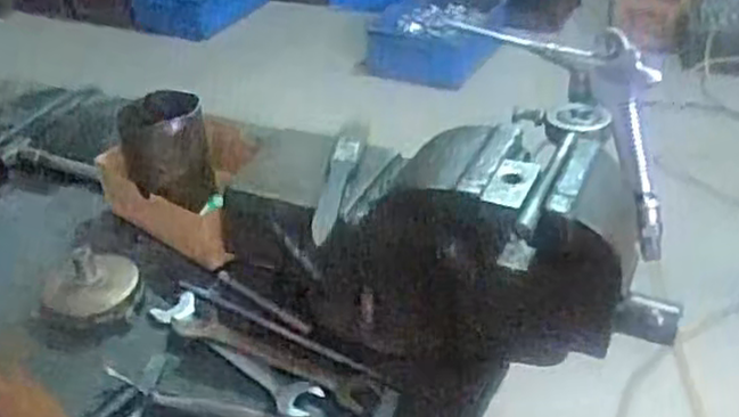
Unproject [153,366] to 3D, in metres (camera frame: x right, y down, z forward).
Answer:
(-0.160, 0.116, 0.615)

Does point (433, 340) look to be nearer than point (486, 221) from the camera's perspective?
No

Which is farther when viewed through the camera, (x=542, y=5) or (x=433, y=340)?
(x=542, y=5)

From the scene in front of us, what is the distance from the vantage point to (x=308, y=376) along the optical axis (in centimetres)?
60.6

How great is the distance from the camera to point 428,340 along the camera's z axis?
62.0 centimetres

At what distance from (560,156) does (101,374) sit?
1.191ft

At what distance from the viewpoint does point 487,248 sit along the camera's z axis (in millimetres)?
577

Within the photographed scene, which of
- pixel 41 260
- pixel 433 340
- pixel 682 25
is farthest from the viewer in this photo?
pixel 682 25

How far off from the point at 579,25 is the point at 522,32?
193mm

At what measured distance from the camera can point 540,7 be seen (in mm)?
2780

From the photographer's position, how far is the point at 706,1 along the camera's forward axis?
2.676m

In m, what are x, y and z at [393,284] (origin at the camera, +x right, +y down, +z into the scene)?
(0.017, 0.055, 0.607)

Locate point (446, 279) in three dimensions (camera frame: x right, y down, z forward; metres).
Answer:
(0.055, 0.051, 0.598)

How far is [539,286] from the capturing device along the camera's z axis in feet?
1.917

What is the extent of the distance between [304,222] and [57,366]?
8.12 inches

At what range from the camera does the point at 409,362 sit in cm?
61.1

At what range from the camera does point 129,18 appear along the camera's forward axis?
2735 millimetres

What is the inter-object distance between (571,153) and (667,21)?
2259mm

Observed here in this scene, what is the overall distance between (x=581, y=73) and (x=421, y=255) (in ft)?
0.661

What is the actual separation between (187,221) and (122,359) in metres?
0.146

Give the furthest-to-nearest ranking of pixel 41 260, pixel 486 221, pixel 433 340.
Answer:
pixel 41 260
pixel 433 340
pixel 486 221

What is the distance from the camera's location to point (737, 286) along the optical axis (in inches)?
67.15
